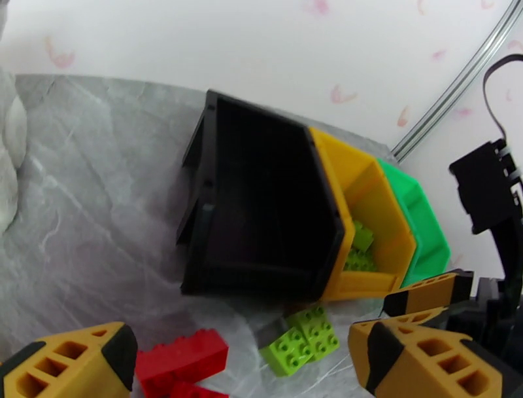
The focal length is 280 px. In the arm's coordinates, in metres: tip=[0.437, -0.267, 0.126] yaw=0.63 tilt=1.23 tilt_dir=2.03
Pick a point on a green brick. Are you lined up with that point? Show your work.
Green brick: pixel (289, 353)
Where the gripper would land if lowered straight down: (196, 362)
Offset right in the picture ≈ 0.078 m
Offset up in the picture ≈ 0.015 m
Picture right, in the arm's axes = (cos(yaw), sin(yaw)) = (cos(0.63), sin(0.63)) = (0.808, 0.589)
Picture up, in the arm's axes = (-sin(yaw), cos(yaw)) = (-0.589, 0.808)
Move = offset right × picture right + offset up × picture up = 0.078 × (0.808, 0.589) + 0.015 × (-0.589, 0.808) = (0.054, 0.058) m
Target = tip + move = (0.437, -0.267) + (0.054, 0.058) = (0.491, -0.209) m
Length of the move = √(0.054² + 0.058²) = 0.079 m
Lined up (within 0.02 m)? 0.079 ≥ 0.02, so no
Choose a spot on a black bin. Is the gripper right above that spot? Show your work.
Black bin: pixel (262, 230)
Where the gripper would land if lowered straight down: (196, 362)
Offset right in the picture ≈ 0.063 m
Offset up in the picture ≈ 0.141 m
Picture right, in the arm's axes = (cos(yaw), sin(yaw)) = (cos(0.63), sin(0.63)) = (0.808, 0.589)
Picture up, in the arm's axes = (-sin(yaw), cos(yaw)) = (-0.589, 0.808)
Move = offset right × picture right + offset up × picture up = 0.063 × (0.808, 0.589) + 0.141 × (-0.589, 0.808) = (-0.032, 0.151) m
Target = tip + move = (0.437, -0.267) + (-0.032, 0.151) = (0.405, -0.116) m
Length of the move = √((-0.032)² + 0.151²) = 0.154 m
Lined up (within 0.02 m)? 0.154 ≥ 0.02, so no
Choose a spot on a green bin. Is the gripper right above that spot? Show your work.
Green bin: pixel (431, 257)
Where the gripper would land if lowered straight down: (196, 362)
Offset right in the picture ≈ 0.325 m
Offset up in the picture ≈ 0.139 m
Picture right, in the arm's axes = (cos(yaw), sin(yaw)) = (cos(0.63), sin(0.63)) = (0.808, 0.589)
Picture up, in the arm's axes = (-sin(yaw), cos(yaw)) = (-0.589, 0.808)
Move = offset right × picture right + offset up × picture up = 0.325 × (0.808, 0.589) + 0.139 × (-0.589, 0.808) = (0.181, 0.304) m
Target = tip + move = (0.437, -0.267) + (0.181, 0.304) = (0.618, 0.037) m
Length of the move = √(0.181² + 0.304²) = 0.354 m
Lined up (within 0.02 m)? 0.354 ≥ 0.02, so no
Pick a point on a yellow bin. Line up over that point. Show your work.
Yellow bin: pixel (363, 195)
Where the gripper would land if lowered straight down: (196, 362)
Offset right in the picture ≈ 0.198 m
Offset up in the picture ≈ 0.214 m
Picture right, in the arm's axes = (cos(yaw), sin(yaw)) = (cos(0.63), sin(0.63)) = (0.808, 0.589)
Picture up, in the arm's axes = (-sin(yaw), cos(yaw)) = (-0.589, 0.808)
Move = offset right × picture right + offset up × picture up = 0.198 × (0.808, 0.589) + 0.214 × (-0.589, 0.808) = (0.034, 0.290) m
Target = tip + move = (0.437, -0.267) + (0.034, 0.290) = (0.471, 0.023) m
Length of the move = √(0.034² + 0.290²) = 0.292 m
Already lined up (within 0.02 m)? 0.292 ≥ 0.02, so no
